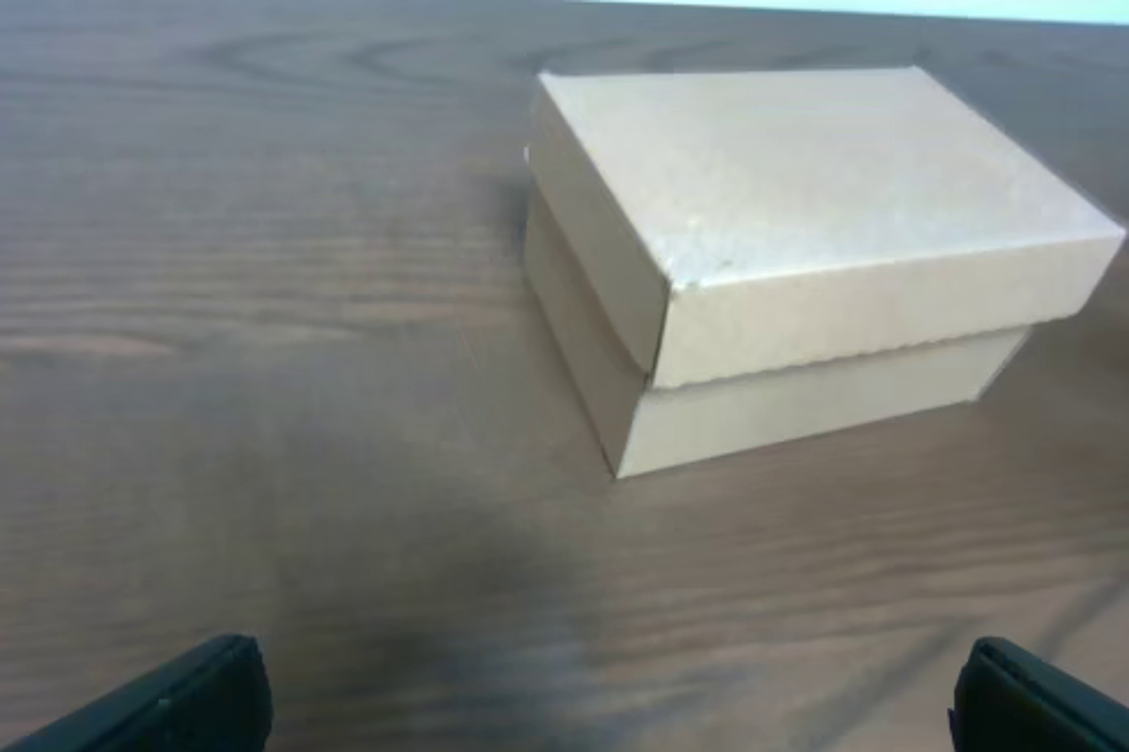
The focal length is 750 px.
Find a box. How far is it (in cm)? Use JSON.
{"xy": [808, 242], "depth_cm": 24.3}
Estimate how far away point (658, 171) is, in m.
0.26
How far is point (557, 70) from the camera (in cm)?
50.7
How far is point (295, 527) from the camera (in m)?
0.27
